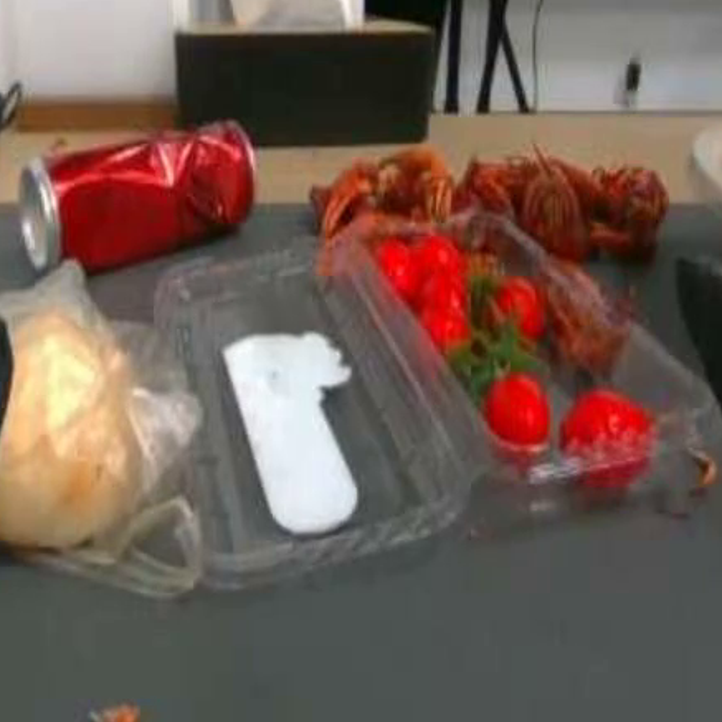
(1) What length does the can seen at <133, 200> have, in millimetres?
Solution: 147
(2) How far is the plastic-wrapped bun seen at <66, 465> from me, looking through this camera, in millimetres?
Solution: 277
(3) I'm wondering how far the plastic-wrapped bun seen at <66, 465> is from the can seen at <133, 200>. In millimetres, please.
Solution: 224
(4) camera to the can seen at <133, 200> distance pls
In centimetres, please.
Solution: 48.7
